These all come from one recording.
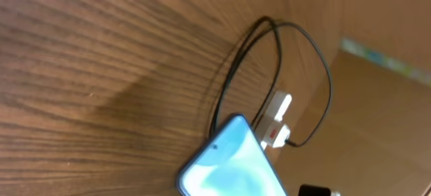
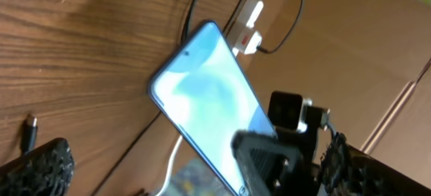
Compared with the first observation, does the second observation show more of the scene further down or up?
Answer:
down
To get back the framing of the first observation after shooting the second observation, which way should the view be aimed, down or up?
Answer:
up
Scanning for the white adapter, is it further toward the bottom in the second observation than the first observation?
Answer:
no
